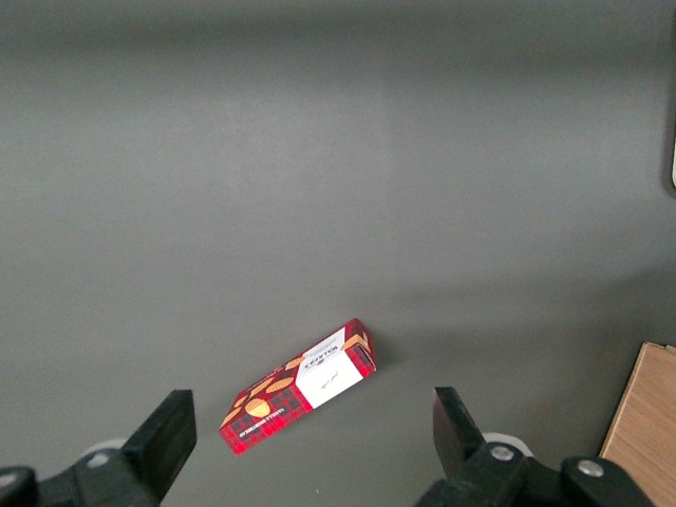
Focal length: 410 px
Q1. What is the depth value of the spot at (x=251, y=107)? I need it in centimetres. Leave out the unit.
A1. 52.2

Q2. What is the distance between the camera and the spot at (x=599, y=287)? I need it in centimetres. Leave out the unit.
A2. 54.8

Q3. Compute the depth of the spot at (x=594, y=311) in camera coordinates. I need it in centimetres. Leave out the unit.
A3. 55.3

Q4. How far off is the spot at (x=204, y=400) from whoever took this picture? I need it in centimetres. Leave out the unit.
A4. 61.2

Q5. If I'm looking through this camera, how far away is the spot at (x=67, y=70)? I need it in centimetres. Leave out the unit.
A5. 51.9

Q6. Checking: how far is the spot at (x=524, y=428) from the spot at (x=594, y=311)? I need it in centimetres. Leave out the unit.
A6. 20.3

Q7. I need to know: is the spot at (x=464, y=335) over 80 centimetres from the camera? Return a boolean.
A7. False

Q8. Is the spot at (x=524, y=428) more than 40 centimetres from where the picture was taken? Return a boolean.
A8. True

